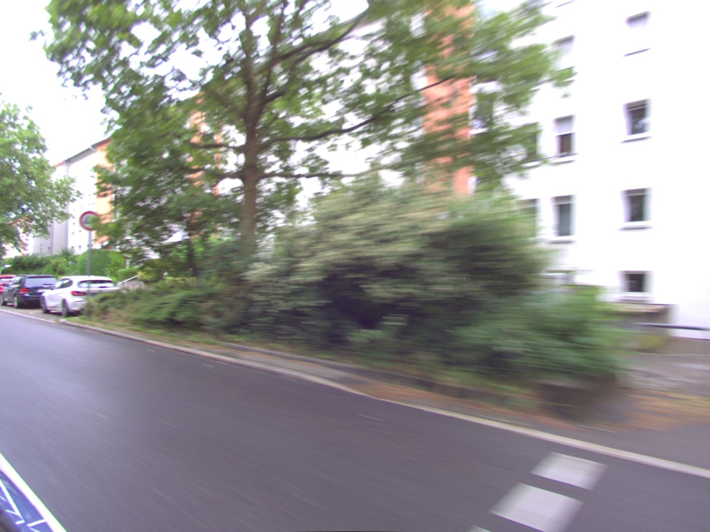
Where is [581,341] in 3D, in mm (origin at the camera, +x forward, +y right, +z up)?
(5263, 2688, -866)

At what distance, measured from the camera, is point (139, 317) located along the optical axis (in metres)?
10.3

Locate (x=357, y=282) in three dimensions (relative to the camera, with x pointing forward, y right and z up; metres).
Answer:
(6.29, 0.04, -0.23)

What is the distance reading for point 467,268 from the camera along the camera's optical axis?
5526 mm

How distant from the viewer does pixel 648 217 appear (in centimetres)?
1352

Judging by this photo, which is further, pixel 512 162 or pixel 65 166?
pixel 65 166

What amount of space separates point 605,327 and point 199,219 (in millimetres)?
9717

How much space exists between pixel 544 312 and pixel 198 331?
6544 millimetres

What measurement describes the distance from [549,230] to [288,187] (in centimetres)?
976

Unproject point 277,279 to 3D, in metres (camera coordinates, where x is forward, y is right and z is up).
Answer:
(7.35, -1.29, -0.21)

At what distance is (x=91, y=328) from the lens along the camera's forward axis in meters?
11.2

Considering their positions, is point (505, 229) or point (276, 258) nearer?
point (505, 229)

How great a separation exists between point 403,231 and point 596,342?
2.50m

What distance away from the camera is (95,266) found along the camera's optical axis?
33.8 m

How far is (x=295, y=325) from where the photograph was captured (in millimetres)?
7420

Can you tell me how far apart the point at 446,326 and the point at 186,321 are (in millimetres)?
5844

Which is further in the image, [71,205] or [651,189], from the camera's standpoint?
[71,205]

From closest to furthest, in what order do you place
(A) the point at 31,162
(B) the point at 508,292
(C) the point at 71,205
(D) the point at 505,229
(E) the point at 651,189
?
(D) the point at 505,229 < (B) the point at 508,292 < (E) the point at 651,189 < (A) the point at 31,162 < (C) the point at 71,205

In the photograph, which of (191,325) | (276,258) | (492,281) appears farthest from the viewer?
(191,325)

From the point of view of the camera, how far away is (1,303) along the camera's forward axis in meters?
21.2

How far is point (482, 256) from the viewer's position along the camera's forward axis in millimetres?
5710

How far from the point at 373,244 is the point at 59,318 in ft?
47.9

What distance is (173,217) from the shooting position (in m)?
11.4
